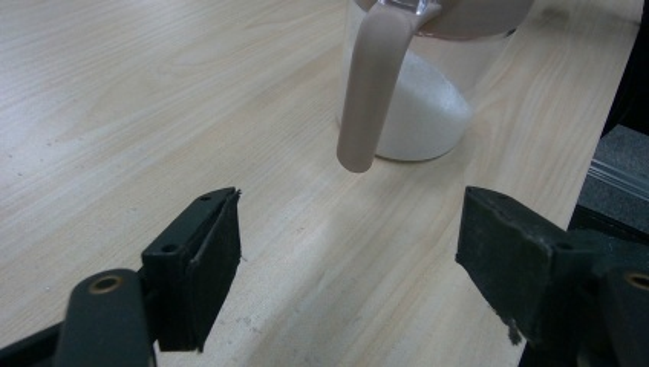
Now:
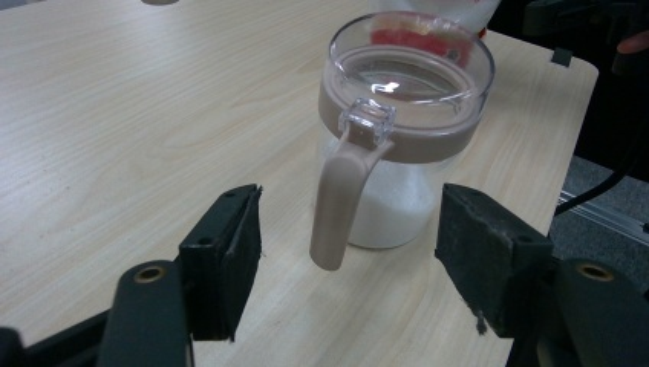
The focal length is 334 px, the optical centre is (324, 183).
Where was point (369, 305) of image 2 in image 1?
[400, 215]
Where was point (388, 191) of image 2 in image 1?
[425, 82]
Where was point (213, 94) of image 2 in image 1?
[226, 16]
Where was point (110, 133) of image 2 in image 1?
[118, 51]
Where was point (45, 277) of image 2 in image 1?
[54, 181]
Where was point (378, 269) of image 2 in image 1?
[409, 182]
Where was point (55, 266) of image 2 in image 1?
[65, 172]
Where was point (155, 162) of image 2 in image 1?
[166, 78]
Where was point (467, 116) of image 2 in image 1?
out of view
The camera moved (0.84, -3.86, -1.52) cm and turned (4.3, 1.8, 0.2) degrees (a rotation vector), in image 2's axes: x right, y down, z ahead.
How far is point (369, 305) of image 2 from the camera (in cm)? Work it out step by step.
Match in image 1: (400, 215)
Lens distortion: small
Corrected for the turn = (400, 215) rotated by (-4.3, -1.8, -0.2) degrees = (390, 240)
Parallax in y = 240 - 305 = -65 px
Pixels from centre = 240 - 183 = 57 px
Depth = (focal length * move down - pixels from centre * move ahead) / parallax = (334 * (-3.86) - 57 * (-1.52)) / (-65) = (-1289.24 - (-86.64)) / (-65) = -1202.6 / (-65) = 18.5 cm
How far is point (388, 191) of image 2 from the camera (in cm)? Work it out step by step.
Match in image 1: (425, 82)
Lens distortion: small
Corrected for the turn = (425, 82) rotated by (-4.3, -1.8, -0.2) degrees = (412, 109)
Parallax in y = 109 - 191 = -82 px
Pixels from centre = 109 - 183 = -74 px
Depth = (focal length * move down - pixels from centre * move ahead) / parallax = (334 * (-3.86) - (-74) * (-1.52)) / (-82) = (-1289.24 - 112.48) / (-82) = -1401.72 / (-82) = 17.1 cm
